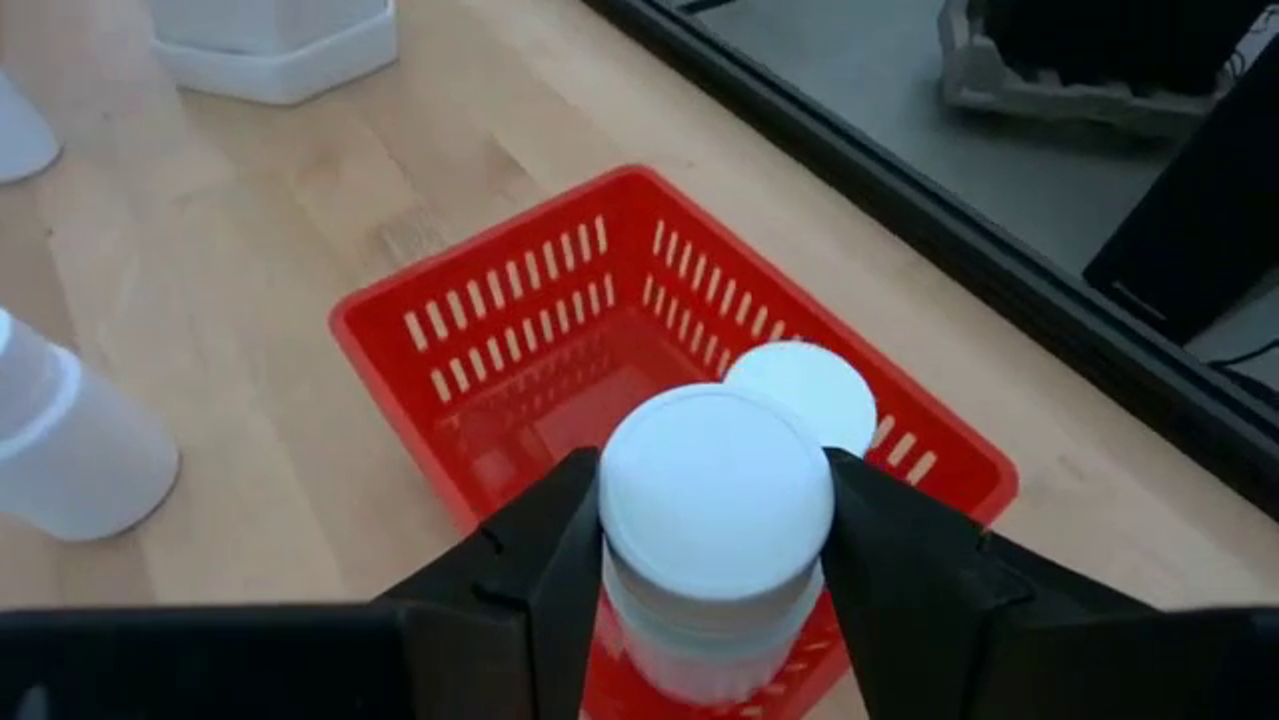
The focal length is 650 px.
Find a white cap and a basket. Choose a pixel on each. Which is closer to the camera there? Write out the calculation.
White cap: pixel (792, 371), depth ≈ 15.3 cm
Basket: pixel (596, 307), depth ≈ 24.1 cm
Compare the depths: 15.3 < 24.1
Answer: white cap
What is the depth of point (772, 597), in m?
0.087
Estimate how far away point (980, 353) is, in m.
0.250
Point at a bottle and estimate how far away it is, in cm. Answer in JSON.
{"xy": [86, 451], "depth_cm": 17.4}
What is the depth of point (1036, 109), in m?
1.635
